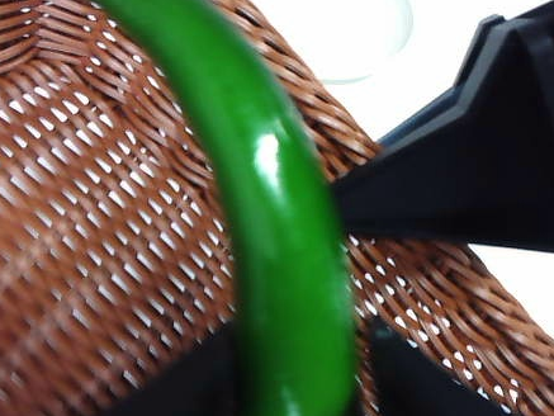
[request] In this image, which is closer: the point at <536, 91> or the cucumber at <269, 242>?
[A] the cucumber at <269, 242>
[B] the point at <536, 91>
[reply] [A]
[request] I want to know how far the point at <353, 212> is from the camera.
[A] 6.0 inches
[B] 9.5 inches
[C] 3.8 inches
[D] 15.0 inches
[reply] [A]
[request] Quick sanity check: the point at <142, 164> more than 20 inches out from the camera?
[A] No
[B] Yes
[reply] [A]
